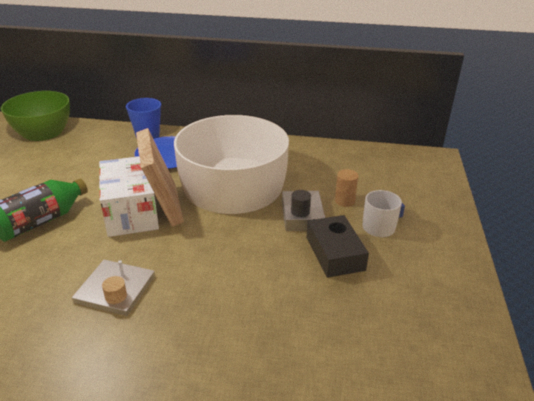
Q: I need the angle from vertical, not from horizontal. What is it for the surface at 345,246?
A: 90°
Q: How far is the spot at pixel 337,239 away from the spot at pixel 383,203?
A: 14.7 cm
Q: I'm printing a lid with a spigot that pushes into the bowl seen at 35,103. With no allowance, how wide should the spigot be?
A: 14.0 cm
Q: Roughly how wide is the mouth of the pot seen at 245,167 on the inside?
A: 21.0 cm
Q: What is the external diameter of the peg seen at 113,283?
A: 3.2 cm
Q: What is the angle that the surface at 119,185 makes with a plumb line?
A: 90°
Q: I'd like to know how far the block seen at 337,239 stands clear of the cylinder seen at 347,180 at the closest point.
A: 7.8 cm
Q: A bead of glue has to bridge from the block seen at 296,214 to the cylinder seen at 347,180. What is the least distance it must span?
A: 3.3 cm
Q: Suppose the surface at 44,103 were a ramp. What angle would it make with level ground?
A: 73°
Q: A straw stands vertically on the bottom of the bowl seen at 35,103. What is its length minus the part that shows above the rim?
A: 6.8 cm
